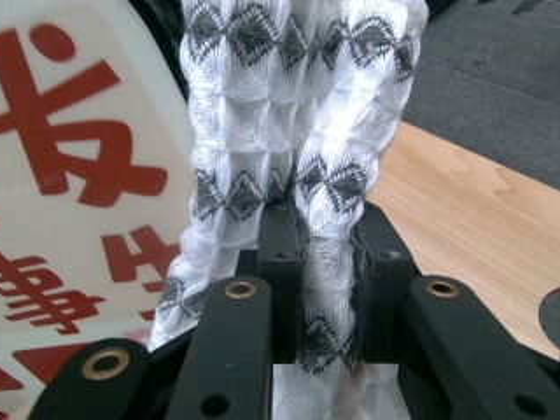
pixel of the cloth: x=294, y=132
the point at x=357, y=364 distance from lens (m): 0.085
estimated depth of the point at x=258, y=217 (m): 0.094
